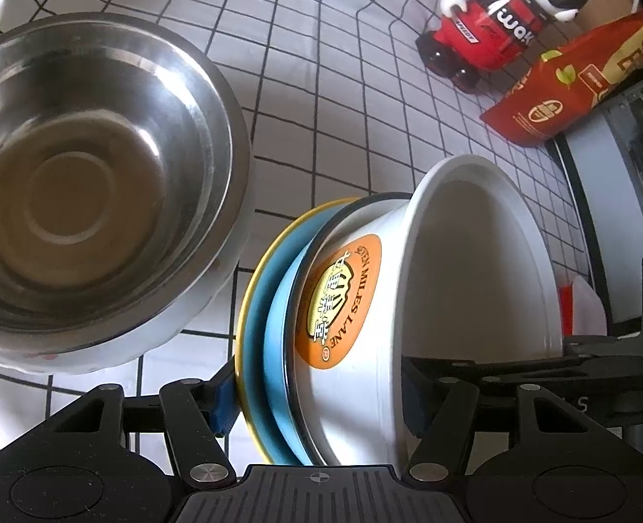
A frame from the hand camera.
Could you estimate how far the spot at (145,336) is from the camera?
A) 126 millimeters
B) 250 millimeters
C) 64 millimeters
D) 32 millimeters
A) 126 millimeters
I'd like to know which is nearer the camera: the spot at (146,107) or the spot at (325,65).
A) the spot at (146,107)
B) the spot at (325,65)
A) the spot at (146,107)
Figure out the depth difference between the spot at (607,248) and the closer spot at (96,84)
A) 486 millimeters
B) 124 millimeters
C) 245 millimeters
C) 245 millimeters
